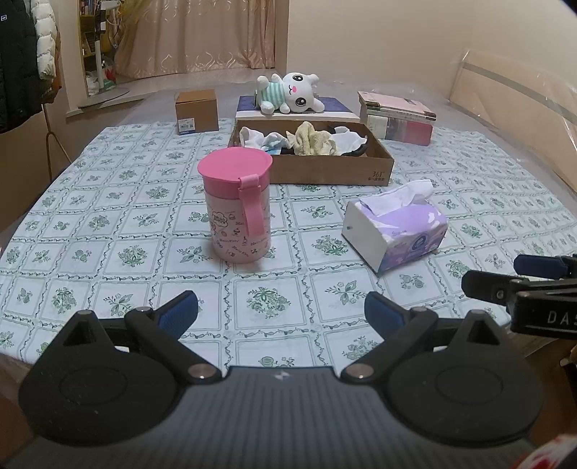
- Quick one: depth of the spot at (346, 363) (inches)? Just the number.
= 10.2
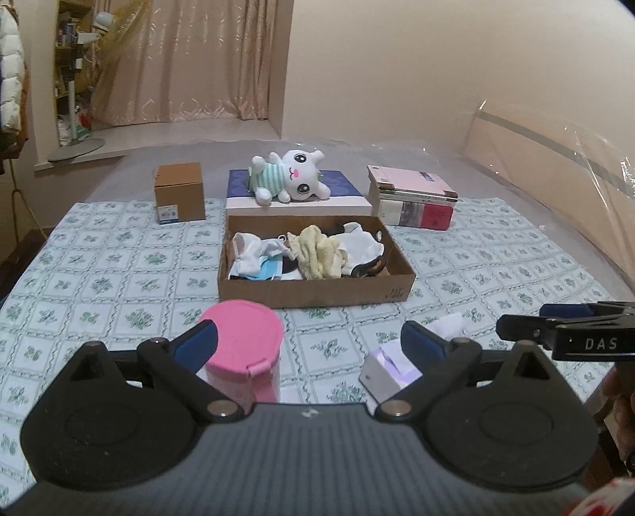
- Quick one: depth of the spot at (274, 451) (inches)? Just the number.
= 1.8
